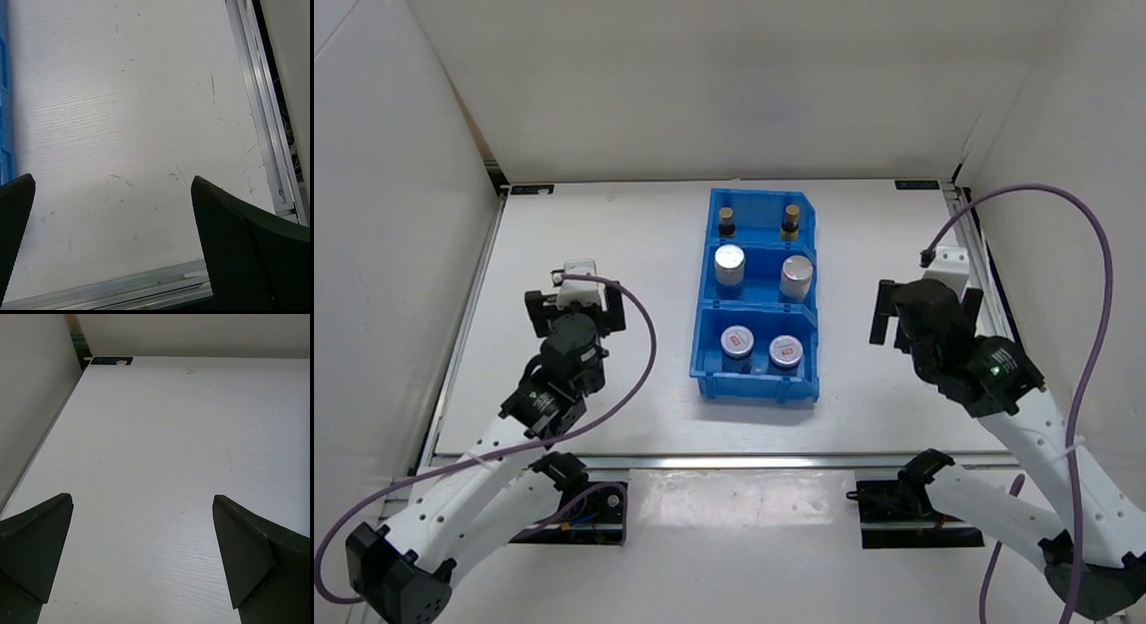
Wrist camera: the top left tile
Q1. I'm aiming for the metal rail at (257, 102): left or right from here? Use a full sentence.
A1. To line up with the metal rail at (257, 102), the gripper must shift right.

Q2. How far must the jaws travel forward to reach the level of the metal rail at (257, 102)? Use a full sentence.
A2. In the pointing direction, the distance still to close between the jaws and the metal rail at (257, 102) is 25.4 centimeters.

